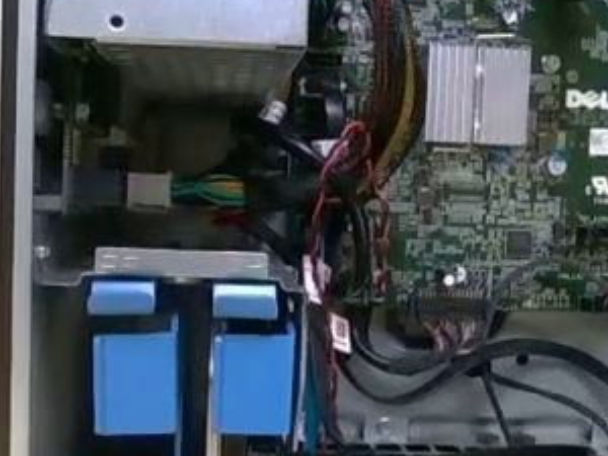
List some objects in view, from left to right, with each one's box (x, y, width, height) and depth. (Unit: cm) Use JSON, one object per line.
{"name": "colorful wire bundle", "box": [170, 174, 75, 35], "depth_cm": 28.0}
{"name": "black cable", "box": [338, 357, 124, 50], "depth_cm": 35.2}
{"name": "black cable", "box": [349, 306, 107, 71], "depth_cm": 34.3}

